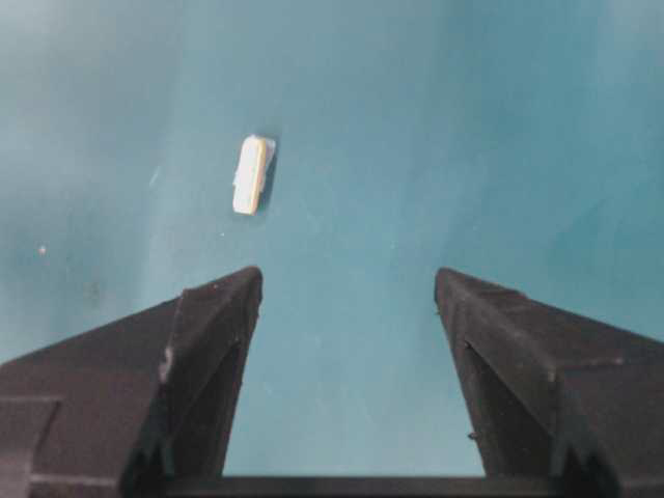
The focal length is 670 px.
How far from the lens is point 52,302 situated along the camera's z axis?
0.717 feet

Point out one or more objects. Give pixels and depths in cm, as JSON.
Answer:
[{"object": "rod", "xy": [252, 174], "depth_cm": 20.9}]

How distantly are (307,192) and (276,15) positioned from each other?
0.055 m

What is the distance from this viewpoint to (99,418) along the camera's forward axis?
0.074 metres

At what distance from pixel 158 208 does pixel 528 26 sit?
0.423ft

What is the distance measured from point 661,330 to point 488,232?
0.065m

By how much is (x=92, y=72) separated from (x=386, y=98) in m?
0.092

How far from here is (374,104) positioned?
0.693 ft

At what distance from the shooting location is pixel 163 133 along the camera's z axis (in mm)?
212

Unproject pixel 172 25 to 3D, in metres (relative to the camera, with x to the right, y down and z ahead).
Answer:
(-0.048, -0.072, 0.208)

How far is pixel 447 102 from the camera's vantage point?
21.1cm

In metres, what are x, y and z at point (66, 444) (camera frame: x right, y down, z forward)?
(-0.027, 0.019, 0.069)

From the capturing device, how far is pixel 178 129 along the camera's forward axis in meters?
0.212

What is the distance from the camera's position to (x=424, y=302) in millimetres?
218

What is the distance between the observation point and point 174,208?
0.215 metres
